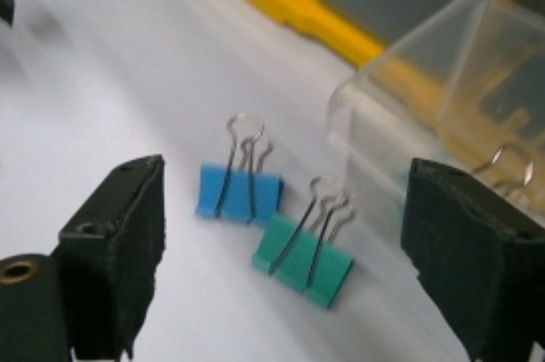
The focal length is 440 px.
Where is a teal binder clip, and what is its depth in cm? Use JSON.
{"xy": [299, 257], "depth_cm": 19.9}
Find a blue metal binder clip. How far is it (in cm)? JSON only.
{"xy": [237, 191], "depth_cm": 22.0}
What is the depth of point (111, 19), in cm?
33.2
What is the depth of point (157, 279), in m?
0.215
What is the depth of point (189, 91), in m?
0.282
